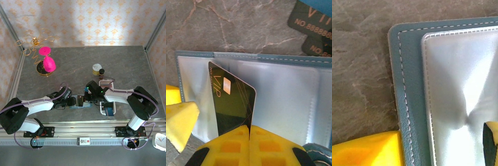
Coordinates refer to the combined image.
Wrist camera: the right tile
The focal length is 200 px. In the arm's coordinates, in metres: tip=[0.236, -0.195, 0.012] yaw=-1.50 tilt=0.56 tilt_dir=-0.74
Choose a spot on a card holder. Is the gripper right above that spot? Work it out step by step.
Card holder: pixel (407, 89)
Going straight down, the gripper lands at: (442, 133)
Gap right in the picture: about -0.016 m
Gap up in the picture: about 0.022 m
Picture right, in the arm's axes = (cos(yaw), sin(yaw)) = (cos(-1.50), sin(-1.50)) = (0.071, -0.997)
Picture up, in the arm's axes = (-sin(yaw), cos(yaw)) = (0.997, 0.071)
Move = gap right * picture right + gap up * picture up = -0.016 * (0.071, -0.997) + 0.022 * (0.997, 0.071) = (0.021, 0.018) m
Goal = tip + move = (0.236, -0.195) + (0.021, 0.018) = (0.257, -0.177) m
Length of the move = sqrt(0.021^2 + 0.018^2) = 0.028 m
Lined up (within 0.02 m)? 0.028 >= 0.02, so no
